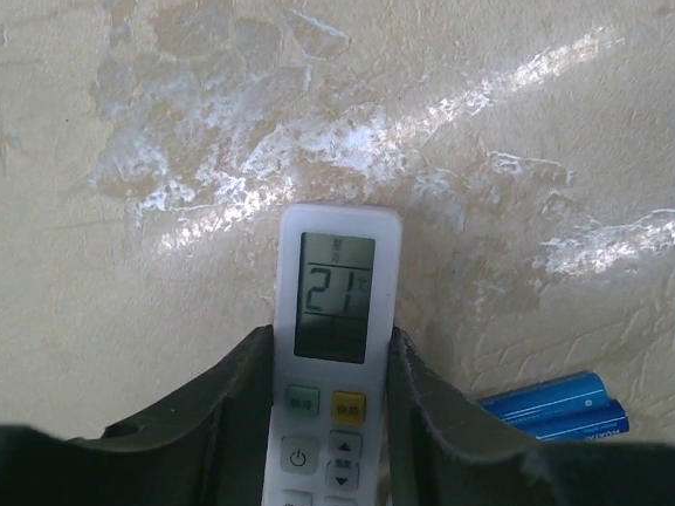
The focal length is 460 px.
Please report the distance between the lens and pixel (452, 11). roughly 134 millimetres
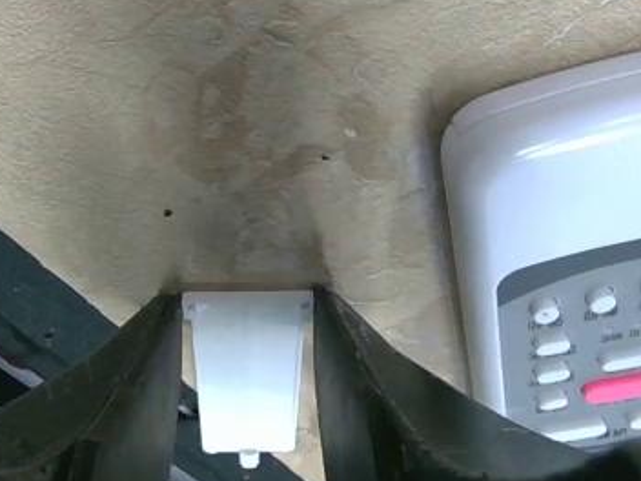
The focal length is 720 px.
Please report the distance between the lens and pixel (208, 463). roughly 217 millimetres
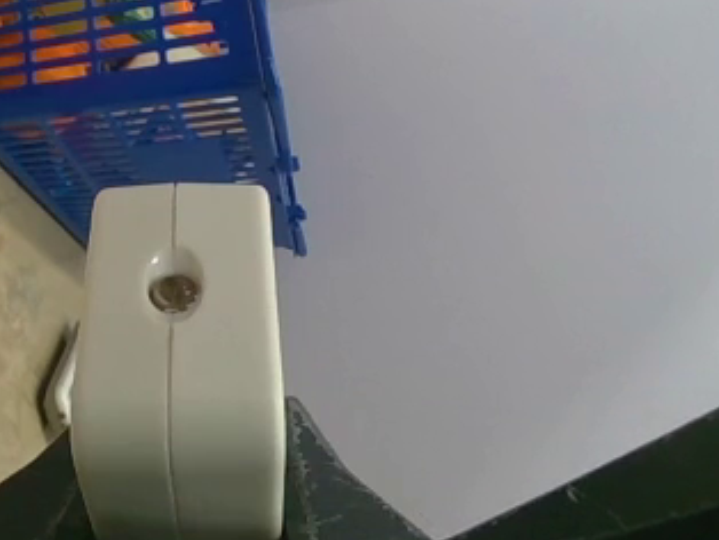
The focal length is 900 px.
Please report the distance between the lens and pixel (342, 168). roughly 941 millimetres
